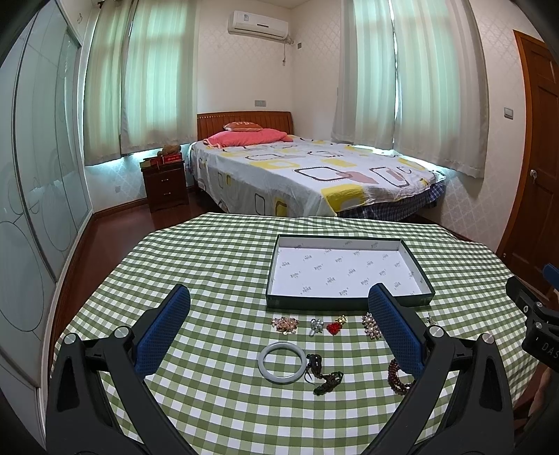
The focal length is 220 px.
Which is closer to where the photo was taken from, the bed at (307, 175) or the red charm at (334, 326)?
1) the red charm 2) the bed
1) the red charm
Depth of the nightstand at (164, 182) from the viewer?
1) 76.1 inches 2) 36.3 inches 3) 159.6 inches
1) 76.1 inches
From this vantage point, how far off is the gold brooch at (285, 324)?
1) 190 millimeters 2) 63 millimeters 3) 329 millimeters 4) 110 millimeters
3) 329 millimeters
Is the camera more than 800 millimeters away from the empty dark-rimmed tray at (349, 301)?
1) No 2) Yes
1) No
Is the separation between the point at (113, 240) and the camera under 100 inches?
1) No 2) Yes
2) Yes
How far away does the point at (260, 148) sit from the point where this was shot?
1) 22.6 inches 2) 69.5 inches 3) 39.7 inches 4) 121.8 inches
2) 69.5 inches
